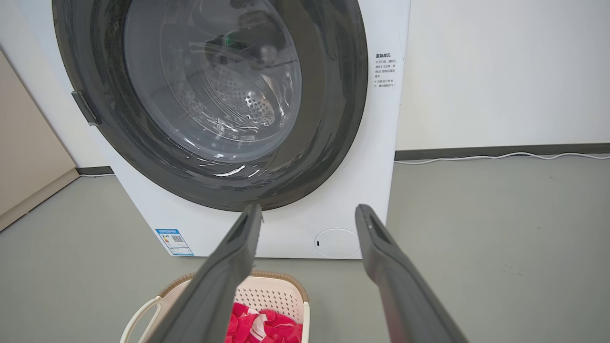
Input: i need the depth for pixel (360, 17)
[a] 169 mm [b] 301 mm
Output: b
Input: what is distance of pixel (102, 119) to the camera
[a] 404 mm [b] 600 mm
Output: a
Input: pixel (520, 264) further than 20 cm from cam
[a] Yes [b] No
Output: a
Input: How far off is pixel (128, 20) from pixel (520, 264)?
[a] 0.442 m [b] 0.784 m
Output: b
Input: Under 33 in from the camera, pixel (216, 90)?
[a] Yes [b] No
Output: a
